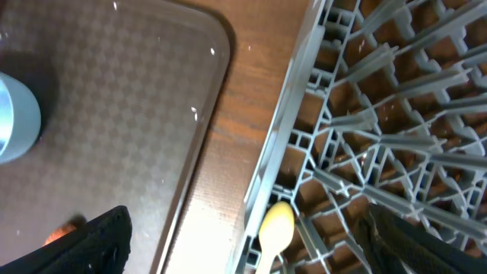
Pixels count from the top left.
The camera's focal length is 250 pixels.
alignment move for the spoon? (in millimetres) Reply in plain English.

Aiming the tool tip at the spoon without moving forward requires 34 mm right and 115 mm down.

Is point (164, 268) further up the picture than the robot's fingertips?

No.

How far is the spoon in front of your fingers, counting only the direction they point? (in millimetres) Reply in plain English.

In the gripper's forward direction, the gap from the tips to the spoon measures 110 mm.

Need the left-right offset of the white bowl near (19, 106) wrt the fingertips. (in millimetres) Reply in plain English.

The side offset from the fingertips to the white bowl works out to 232 mm left.

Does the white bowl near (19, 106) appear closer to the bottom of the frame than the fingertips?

No.

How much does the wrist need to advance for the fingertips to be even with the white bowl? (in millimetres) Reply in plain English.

Along where the gripper points, the separation between its tips and the white bowl is 171 mm.

